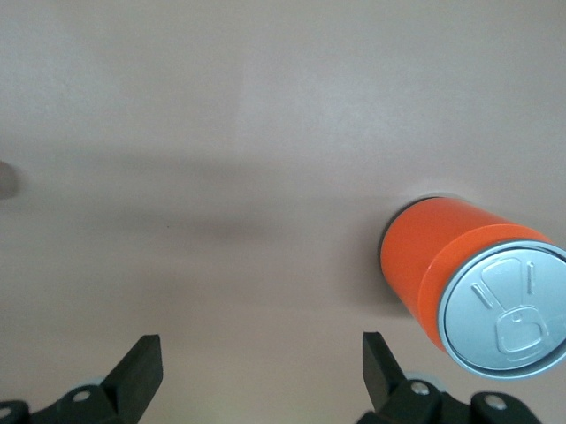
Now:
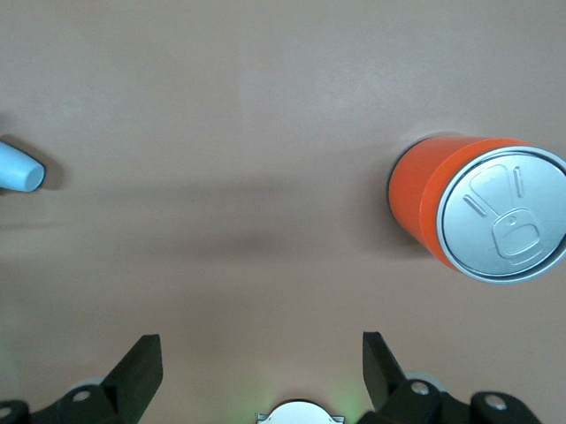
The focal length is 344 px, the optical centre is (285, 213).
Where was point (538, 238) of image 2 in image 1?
[540, 337]
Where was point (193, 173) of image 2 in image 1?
[171, 197]
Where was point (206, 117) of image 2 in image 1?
[195, 138]
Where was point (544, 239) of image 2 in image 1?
[546, 340]
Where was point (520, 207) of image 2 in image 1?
[528, 304]
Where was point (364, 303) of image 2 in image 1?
[338, 356]
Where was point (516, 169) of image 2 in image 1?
[531, 265]
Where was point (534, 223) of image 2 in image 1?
[539, 323]
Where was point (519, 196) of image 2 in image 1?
[529, 293]
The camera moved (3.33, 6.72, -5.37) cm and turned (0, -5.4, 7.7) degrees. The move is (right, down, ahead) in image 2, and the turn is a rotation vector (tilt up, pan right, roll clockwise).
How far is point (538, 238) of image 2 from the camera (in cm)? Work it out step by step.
Match in image 1: (540, 337)
Lens distortion: small
Without the rotation = (540, 337) rotated by (0, 5.4, -7.7) degrees = (610, 307)
Shift in x = 610 - 538 = 72 px
Pixels from centre = 610 - 285 = 325 px
Depth = (focal length * move right - pixels from centre * move ahead) / shift = (344 * 3.33 - 325 * (-5.37)) / 72 = (1145.52 - (-1745.25)) / 72 = 2890.77 / 72 = 40.1 cm
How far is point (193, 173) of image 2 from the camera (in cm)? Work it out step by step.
Match in image 1: (171, 197)
Lens distortion: small
Without the rotation = (171, 197) rotated by (0, 5.4, -7.7) degrees = (205, 210)
Shift in y = 210 - 173 = 37 px
Pixels from centre = 210 - 213 = -3 px
Depth = (focal length * move down - pixels from centre * move ahead) / shift = (344 * 6.72 - (-3) * (-5.37)) / 37 = (2311.68 - 16.11) / 37 = 2295.57 / 37 = 62.0 cm
